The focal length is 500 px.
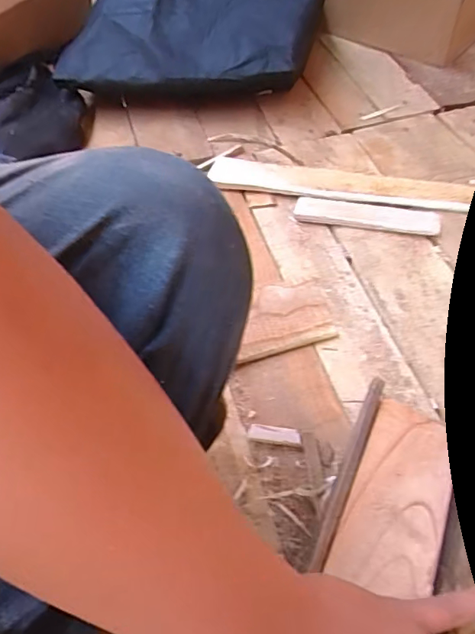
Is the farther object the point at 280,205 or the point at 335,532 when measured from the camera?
the point at 280,205

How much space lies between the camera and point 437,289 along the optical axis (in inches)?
19.05

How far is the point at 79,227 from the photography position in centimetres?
19.0

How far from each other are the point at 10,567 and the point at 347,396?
312 millimetres

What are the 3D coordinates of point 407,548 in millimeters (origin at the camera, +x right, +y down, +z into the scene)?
(101, 137, 294)

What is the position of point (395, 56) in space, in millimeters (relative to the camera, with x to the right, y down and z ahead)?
(246, -403, 767)

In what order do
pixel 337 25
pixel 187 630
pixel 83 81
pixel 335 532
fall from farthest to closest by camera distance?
pixel 337 25 > pixel 83 81 > pixel 335 532 > pixel 187 630

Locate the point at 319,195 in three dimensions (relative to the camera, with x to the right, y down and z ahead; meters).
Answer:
(0.093, -0.137, 0.559)

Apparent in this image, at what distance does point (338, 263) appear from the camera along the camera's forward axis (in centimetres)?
50.9

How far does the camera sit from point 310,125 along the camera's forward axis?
2.143ft

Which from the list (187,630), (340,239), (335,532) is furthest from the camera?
(340,239)

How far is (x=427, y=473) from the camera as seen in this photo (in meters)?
0.324

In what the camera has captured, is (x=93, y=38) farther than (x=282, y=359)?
Yes

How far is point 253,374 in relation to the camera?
439 millimetres

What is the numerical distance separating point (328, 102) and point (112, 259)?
576mm

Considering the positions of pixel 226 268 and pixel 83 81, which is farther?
pixel 83 81

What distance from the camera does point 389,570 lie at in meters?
0.285

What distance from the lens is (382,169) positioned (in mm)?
586

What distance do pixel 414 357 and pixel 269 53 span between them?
1.377 feet

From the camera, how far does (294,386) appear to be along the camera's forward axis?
42.9 centimetres

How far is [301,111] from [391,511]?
537mm

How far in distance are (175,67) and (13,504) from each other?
59.0cm

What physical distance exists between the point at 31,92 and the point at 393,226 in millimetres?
504
